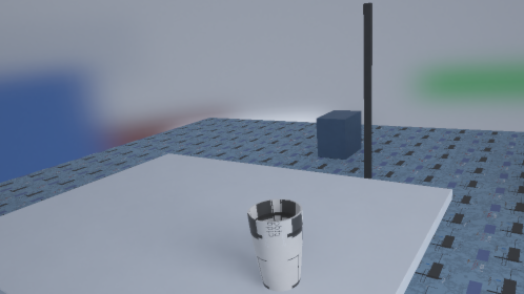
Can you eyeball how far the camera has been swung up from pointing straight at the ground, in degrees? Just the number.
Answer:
75
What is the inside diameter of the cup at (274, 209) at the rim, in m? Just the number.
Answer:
0.08
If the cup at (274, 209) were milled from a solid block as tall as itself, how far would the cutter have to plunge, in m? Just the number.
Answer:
0.13
